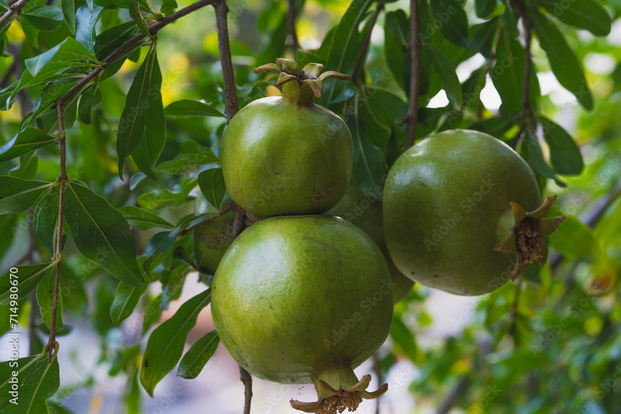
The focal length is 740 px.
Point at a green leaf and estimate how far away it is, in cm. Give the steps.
Position in the image: (135, 112)
Endpoints: (119, 177), (150, 53)
Size in pixels = sqrt((150 - 119)^2 + (177 - 53)^2) = 128 px
True size ≈ 6.4 cm
Distance = focal length * true size / size in pixels = 740 * 6.4 / 128 = 37.0 cm
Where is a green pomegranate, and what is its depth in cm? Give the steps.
Position in the image: (464, 213)
Endpoints: (388, 175), (547, 254)
Size in pixels = sqrt((547 - 388)^2 + (254 - 175)^2) = 178 px
True size ≈ 8.7 cm
Distance = focal length * true size / size in pixels = 740 * 8.7 / 178 = 36.2 cm
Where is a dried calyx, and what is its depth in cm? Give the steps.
Position in the image: (302, 79)
Endpoints: (254, 71), (346, 79)
Size in pixels = sqrt((346 - 254)^2 + (79 - 71)^2) = 92 px
True size ≈ 4.1 cm
Distance = focal length * true size / size in pixels = 740 * 4.1 / 92 = 33.0 cm
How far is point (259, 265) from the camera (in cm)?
30.8
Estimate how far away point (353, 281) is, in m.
0.307
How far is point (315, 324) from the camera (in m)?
0.299
